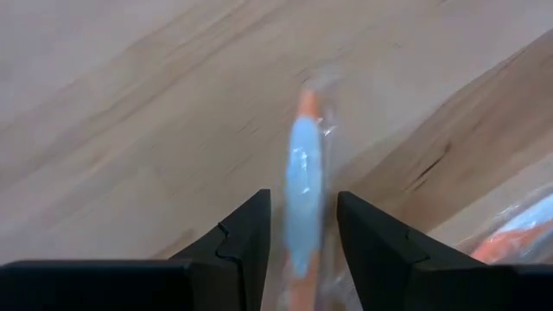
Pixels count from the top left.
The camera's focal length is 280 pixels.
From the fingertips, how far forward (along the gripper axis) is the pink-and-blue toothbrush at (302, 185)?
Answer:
8 millimetres.
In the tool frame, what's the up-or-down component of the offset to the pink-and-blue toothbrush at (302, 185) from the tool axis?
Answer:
6 millimetres up.
